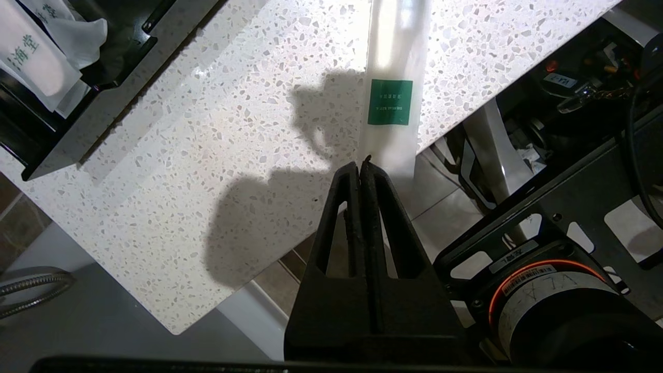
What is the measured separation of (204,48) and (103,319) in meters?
0.654

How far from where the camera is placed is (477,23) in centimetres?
20.4

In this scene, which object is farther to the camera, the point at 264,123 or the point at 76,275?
the point at 76,275

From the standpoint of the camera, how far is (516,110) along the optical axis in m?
0.821

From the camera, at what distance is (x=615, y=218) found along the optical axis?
251 mm

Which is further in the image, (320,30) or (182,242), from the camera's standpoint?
(182,242)

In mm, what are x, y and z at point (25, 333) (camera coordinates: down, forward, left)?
(275, 649, 601)

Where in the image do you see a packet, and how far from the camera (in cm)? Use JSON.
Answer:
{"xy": [392, 77], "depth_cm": 20.7}

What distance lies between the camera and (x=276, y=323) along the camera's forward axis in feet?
1.902

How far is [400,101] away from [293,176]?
9.0cm

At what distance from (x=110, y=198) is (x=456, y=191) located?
100.3 centimetres

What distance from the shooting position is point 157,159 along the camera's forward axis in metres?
0.251

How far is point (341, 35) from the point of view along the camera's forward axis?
21.3cm

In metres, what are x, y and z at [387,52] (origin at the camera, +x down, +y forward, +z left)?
(-0.084, 0.202, -0.032)

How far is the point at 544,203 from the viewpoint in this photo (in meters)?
0.253

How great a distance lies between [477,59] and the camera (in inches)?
8.26

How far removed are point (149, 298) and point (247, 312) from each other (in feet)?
0.992

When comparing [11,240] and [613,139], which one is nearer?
[613,139]
